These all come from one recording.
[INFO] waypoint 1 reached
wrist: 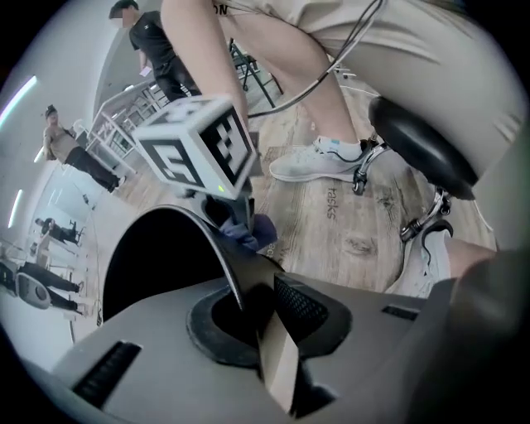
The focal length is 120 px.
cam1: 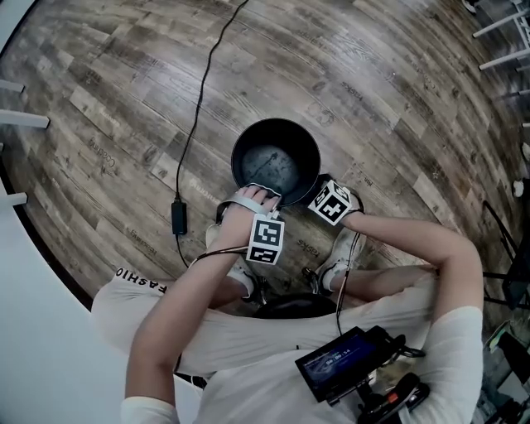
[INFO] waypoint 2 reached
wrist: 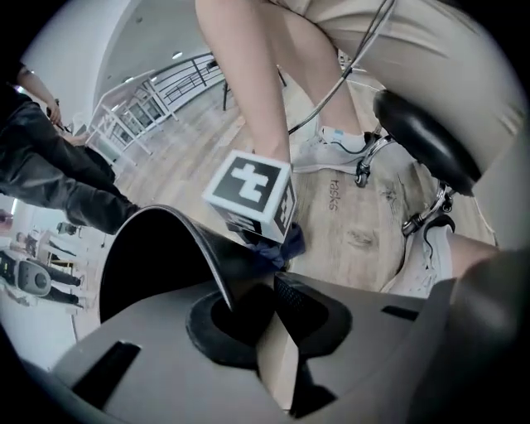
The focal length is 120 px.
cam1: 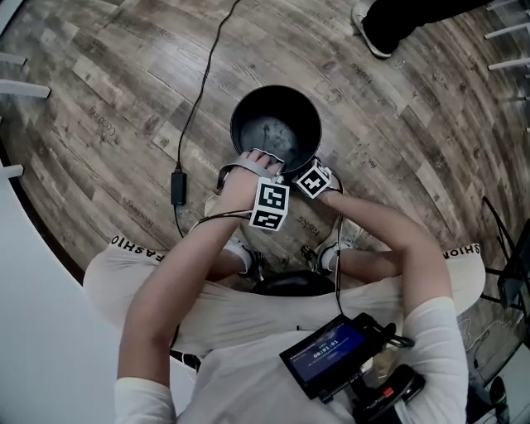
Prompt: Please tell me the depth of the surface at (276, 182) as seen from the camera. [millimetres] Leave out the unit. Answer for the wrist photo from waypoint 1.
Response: 406

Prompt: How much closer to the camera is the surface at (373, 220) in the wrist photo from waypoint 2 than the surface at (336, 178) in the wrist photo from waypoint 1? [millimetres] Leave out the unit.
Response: 85

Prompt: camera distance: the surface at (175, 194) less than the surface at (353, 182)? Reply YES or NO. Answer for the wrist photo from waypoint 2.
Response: NO.

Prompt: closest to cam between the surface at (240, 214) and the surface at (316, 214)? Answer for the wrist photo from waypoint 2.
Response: surface at (240, 214)

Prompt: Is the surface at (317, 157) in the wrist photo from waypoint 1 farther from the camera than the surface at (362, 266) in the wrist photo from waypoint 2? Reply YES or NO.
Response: YES.

